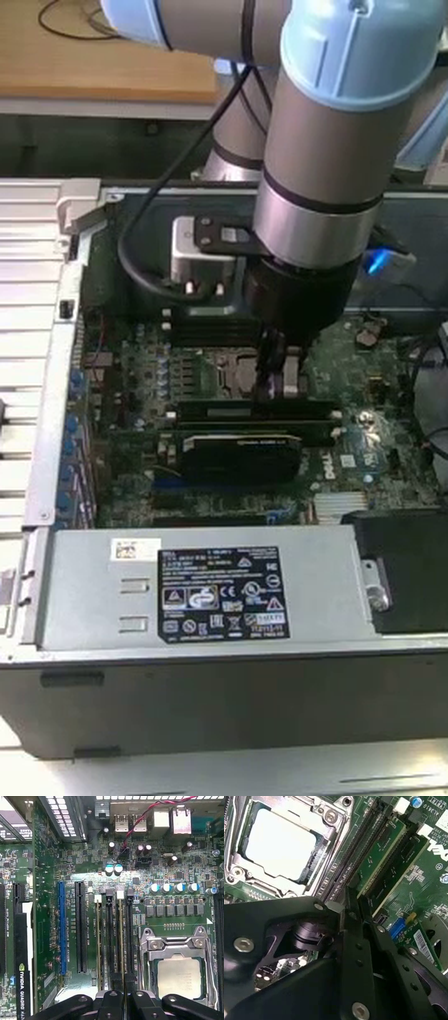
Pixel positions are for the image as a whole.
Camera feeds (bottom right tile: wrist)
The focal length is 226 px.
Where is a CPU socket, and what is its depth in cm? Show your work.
Location: (281, 842)
Edges: (231, 826), (337, 851)
Apparent size = sqrt((337 - 231)**2 + (851 - 826)**2) = 109 px
True size ~ 7.7 cm
Depth = focal length * true size / apparent size = 226 * 7.7 / 109 = 16.0 cm
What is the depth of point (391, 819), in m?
0.150
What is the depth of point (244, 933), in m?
0.075
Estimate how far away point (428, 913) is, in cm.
19.0
